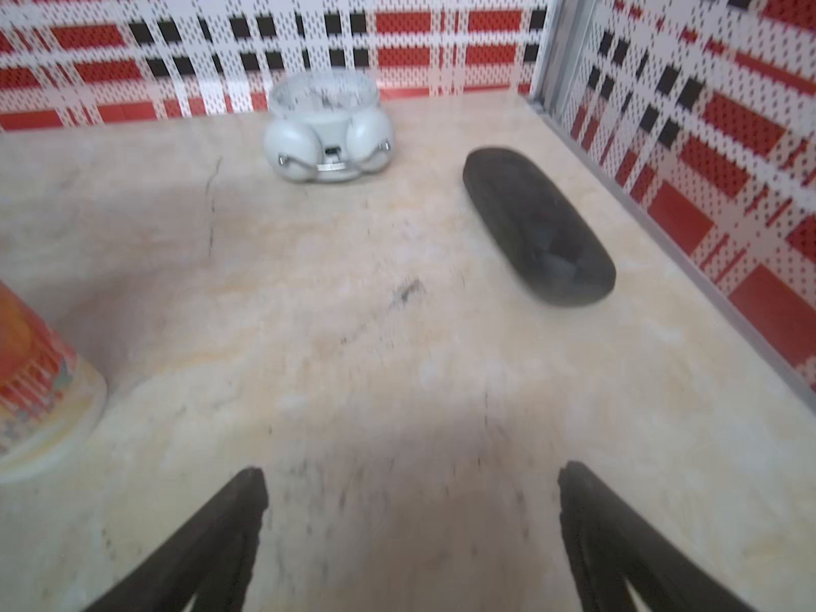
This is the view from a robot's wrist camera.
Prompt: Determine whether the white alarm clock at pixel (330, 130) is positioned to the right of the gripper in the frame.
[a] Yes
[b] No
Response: b

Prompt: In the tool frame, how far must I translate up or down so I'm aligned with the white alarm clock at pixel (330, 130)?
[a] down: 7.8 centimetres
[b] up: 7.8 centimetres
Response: b

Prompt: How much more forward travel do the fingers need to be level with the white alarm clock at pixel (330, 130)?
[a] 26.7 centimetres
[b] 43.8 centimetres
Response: a

